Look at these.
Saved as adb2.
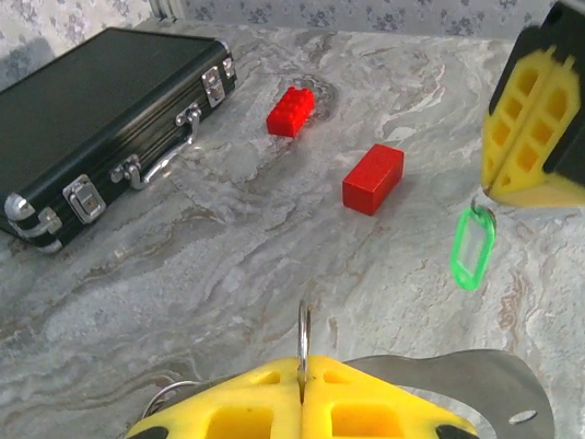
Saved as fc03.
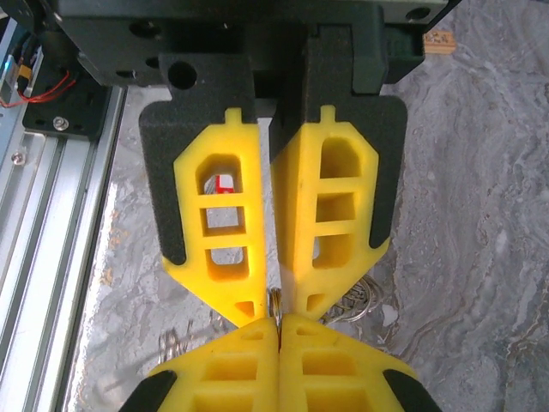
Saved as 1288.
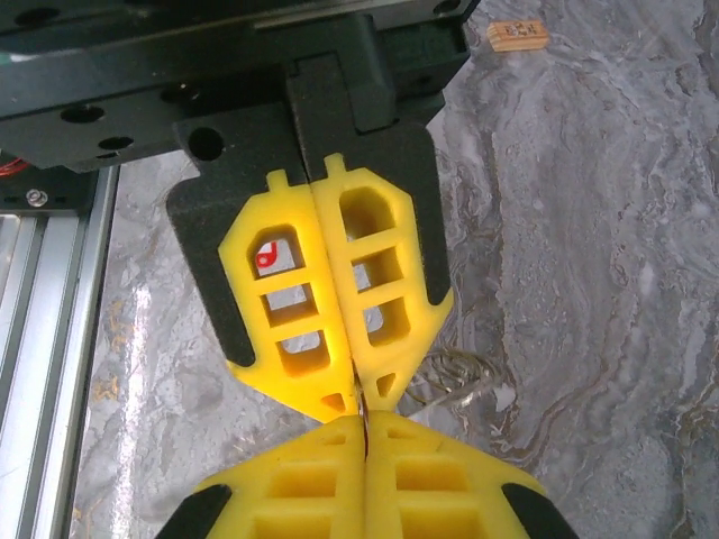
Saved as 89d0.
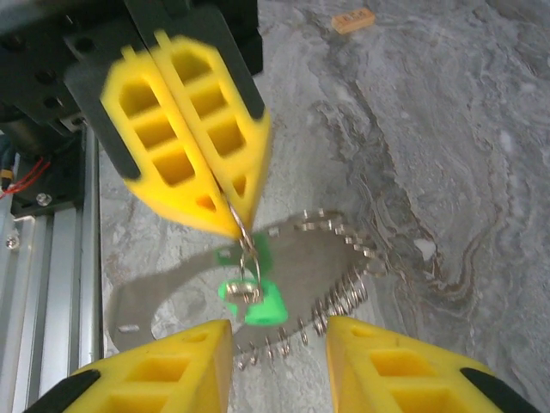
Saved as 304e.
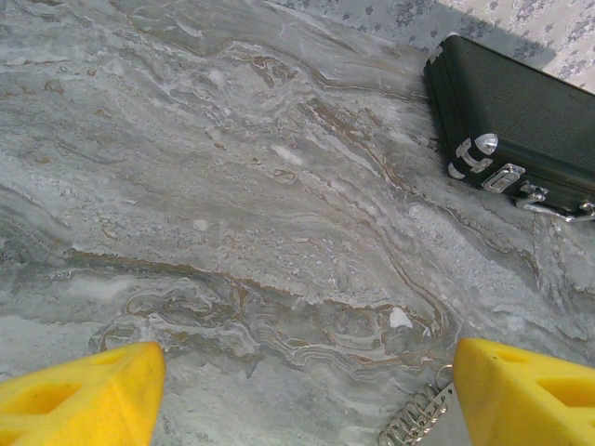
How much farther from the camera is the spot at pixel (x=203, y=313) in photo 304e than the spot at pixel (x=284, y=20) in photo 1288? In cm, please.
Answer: 18 cm.
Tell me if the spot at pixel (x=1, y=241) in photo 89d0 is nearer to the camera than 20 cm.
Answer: No.
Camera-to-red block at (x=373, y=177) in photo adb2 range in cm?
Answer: 36 cm.
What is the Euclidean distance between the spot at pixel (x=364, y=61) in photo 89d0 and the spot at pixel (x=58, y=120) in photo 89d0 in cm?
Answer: 43 cm.
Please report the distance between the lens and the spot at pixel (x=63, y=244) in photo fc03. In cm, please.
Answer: 31 cm.
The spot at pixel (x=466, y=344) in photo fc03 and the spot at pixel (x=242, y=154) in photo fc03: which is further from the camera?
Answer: The spot at pixel (x=466, y=344) in photo fc03.
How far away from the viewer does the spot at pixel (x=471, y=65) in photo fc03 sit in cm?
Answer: 49 cm.
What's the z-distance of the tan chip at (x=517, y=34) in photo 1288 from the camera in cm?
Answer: 47 cm.
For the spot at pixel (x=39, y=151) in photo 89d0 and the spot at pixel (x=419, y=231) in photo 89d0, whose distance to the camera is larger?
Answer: The spot at pixel (x=39, y=151) in photo 89d0.
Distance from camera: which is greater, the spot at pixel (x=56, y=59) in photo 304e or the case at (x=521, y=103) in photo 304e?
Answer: The case at (x=521, y=103) in photo 304e.
